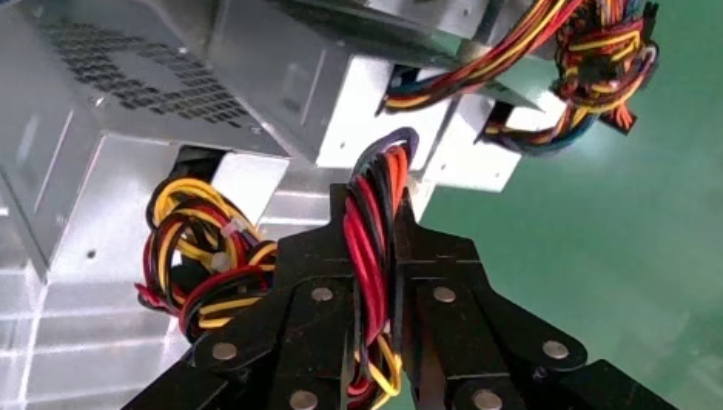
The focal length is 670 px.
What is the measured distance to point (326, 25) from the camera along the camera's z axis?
0.393 meters

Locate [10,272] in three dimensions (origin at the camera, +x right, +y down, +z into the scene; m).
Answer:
(-0.243, 0.046, 0.450)

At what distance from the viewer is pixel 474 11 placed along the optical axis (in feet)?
1.240

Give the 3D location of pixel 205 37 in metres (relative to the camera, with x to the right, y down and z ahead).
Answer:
(-0.103, -0.111, 0.439)

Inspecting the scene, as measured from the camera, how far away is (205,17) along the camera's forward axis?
0.433 meters

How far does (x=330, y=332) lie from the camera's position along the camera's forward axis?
0.107m

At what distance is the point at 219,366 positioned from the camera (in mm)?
99

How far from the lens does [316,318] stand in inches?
4.36

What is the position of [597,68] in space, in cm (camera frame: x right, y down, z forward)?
(11.4, -6.7, 33.4)

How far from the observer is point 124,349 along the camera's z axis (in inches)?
21.31

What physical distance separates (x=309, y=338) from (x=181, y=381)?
0.82 inches

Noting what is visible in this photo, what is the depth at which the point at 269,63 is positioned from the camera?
399mm

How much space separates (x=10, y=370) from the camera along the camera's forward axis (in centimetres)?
49.0
